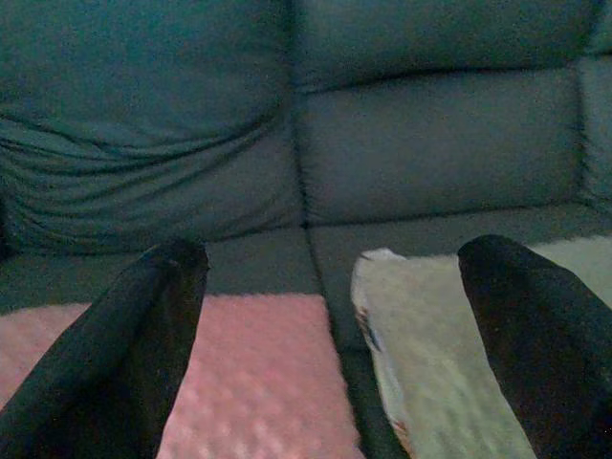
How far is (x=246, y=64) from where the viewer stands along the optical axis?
22.28 inches

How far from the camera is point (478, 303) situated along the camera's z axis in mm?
92

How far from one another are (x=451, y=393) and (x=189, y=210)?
441 mm

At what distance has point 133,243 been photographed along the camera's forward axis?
0.58 meters

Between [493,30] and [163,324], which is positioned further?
[493,30]

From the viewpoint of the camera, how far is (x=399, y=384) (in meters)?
0.32

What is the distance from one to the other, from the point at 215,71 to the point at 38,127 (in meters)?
0.26

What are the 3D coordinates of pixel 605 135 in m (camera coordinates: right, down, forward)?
(0.524, -0.158, 0.667)

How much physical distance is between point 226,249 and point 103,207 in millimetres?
190

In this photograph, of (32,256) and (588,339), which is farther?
(32,256)

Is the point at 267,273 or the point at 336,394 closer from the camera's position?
the point at 336,394

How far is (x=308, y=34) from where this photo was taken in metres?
0.58

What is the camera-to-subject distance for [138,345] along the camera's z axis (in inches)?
2.45

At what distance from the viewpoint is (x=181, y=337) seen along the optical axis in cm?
8.1

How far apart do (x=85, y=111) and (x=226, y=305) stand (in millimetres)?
362

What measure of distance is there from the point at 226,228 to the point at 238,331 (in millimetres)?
282

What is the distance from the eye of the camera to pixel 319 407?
11.44 inches

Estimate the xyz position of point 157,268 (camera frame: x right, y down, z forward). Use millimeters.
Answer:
(-30, 9, 76)

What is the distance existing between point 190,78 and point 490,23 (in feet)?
1.54

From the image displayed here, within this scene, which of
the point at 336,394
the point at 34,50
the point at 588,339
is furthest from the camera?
the point at 34,50

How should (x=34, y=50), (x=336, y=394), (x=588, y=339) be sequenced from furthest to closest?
(x=34, y=50) → (x=336, y=394) → (x=588, y=339)

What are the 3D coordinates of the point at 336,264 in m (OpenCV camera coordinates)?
(0.042, 0.056, 0.554)

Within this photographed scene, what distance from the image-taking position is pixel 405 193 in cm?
63.3
